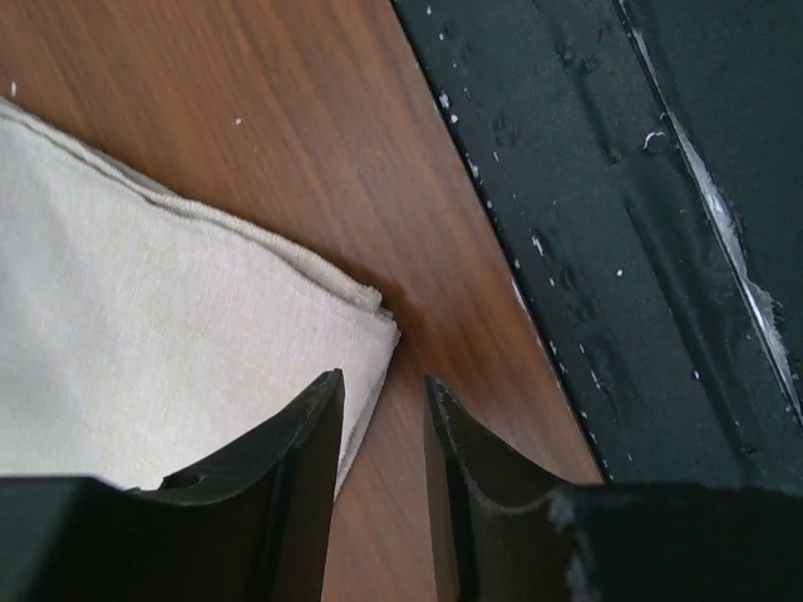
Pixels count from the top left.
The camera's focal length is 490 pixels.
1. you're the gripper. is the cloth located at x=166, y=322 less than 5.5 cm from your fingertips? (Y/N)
N
